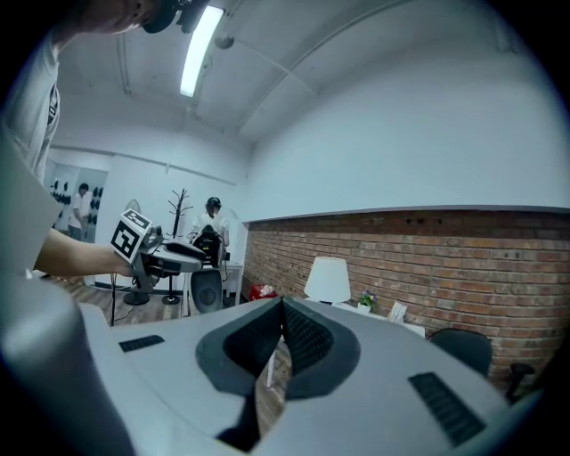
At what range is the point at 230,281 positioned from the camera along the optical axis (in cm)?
209.4

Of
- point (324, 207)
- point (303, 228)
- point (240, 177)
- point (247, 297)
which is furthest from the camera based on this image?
point (240, 177)

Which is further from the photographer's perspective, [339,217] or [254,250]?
[254,250]

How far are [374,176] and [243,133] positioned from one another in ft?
8.468

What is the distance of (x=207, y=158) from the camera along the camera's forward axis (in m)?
1.998

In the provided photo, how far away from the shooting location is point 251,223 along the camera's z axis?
91.48 inches

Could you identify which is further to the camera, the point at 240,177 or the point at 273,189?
the point at 240,177

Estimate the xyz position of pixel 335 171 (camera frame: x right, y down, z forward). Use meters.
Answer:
(0.389, -0.452, 0.970)

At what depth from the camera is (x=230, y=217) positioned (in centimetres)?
227.2

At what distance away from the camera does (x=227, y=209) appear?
2250 millimetres

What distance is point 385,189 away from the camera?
671mm

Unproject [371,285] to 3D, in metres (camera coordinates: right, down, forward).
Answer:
(0.570, 0.370, 0.764)

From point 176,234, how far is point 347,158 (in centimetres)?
233.3

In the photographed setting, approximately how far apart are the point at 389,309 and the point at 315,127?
5.595 feet

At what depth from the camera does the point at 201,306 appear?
936 mm

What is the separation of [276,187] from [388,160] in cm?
120.2

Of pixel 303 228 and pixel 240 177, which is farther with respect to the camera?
pixel 240 177

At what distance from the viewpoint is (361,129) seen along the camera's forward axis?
0.814 metres

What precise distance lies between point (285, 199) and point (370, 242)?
92.2 cm

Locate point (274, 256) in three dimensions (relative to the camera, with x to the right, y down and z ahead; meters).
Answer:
(-0.131, 0.342, 1.642)

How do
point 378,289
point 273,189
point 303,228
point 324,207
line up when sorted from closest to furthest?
point 378,289
point 324,207
point 303,228
point 273,189

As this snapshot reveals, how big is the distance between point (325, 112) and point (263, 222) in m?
1.621

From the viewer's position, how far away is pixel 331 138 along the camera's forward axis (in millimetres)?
1035
